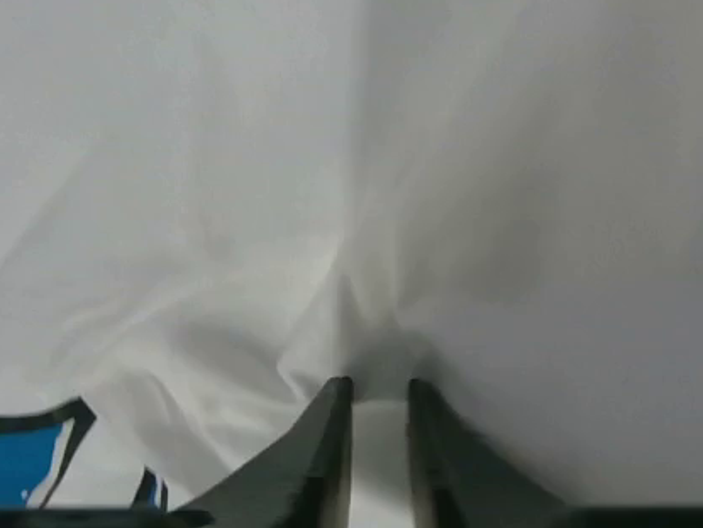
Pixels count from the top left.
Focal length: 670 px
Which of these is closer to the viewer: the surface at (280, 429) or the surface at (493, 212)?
the surface at (493, 212)
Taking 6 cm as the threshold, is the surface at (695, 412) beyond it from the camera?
yes
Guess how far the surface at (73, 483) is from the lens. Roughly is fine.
roughly 20 cm
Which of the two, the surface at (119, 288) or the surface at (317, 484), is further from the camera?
the surface at (119, 288)
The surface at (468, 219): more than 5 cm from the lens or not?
yes
